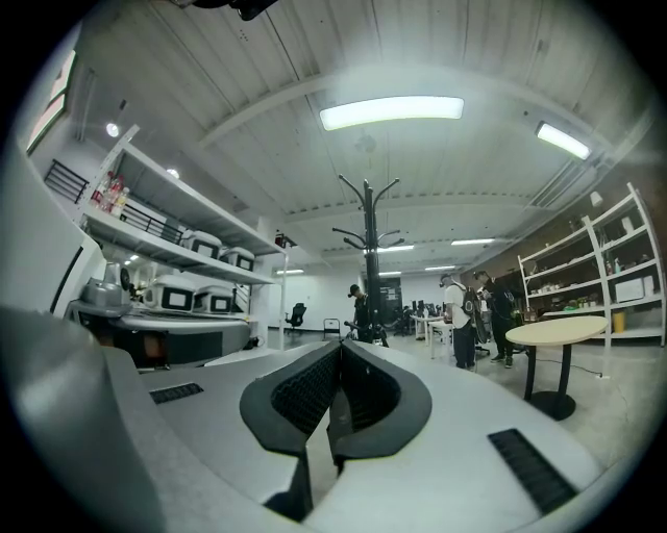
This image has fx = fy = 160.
Input: Not the pixel distance, the real one: how far is the point at (x=436, y=187) from the point at (x=391, y=271)?
Output: 3.27 meters
Input: Report the depth value at the point at (x=436, y=187).
Output: 2.14 meters
Input: Please determine how far apart the point at (x=294, y=335) and the point at (x=249, y=264) are.
Output: 4.27 meters
Input: Give the depth of the point at (x=294, y=335) relative to the camera.
Output: 4.99 meters
Input: So how far away from us is the point at (x=397, y=185) in this picture?
Output: 2.19 meters
Input: Compared with the point at (x=249, y=264), is the point at (x=391, y=271) closer to the camera? Return a boolean.
Output: false
